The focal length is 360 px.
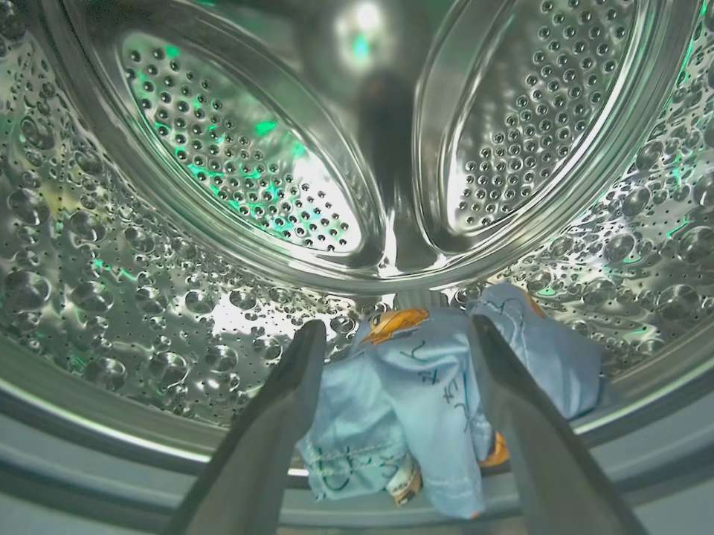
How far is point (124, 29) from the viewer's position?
317mm

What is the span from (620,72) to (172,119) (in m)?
0.41

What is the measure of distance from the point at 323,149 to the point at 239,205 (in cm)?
11.6

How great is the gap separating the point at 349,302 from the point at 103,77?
0.30 meters

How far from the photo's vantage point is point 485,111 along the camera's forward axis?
33.5cm

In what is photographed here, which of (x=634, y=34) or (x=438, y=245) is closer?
(x=634, y=34)

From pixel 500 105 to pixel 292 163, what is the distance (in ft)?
0.68

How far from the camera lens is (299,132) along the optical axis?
355mm

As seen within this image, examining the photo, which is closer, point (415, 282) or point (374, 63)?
point (374, 63)

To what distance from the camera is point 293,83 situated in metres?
0.33

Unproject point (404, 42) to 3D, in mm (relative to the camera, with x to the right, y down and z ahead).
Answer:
(39, -179, 294)

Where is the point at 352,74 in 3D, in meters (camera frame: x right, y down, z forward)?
(-0.003, -0.161, 0.314)

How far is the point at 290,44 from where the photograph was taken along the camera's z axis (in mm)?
307

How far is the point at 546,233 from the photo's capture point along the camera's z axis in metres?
0.37

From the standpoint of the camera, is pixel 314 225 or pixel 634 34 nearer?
pixel 634 34

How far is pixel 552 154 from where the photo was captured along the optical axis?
0.35 meters

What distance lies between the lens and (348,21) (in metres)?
0.29

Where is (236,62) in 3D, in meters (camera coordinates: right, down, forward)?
(-0.102, -0.174, 0.324)

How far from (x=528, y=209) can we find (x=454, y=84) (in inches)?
6.10

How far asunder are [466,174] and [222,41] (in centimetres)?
24.7

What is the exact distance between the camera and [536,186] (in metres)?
0.37
